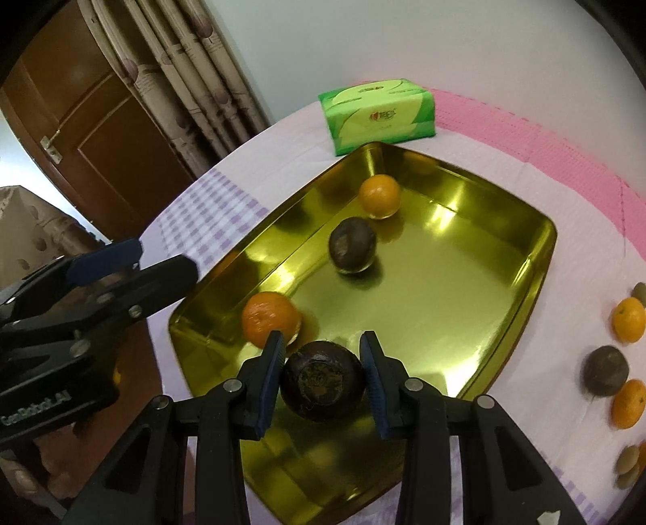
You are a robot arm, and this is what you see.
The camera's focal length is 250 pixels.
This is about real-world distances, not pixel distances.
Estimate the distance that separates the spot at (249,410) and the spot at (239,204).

26.7 cm

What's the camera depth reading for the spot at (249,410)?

6.8 cm

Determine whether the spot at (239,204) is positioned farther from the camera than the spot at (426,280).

Yes

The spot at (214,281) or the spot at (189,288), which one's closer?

The spot at (189,288)

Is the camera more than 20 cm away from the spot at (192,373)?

No

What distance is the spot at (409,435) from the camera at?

6.1 cm

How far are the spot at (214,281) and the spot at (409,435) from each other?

16.3 cm

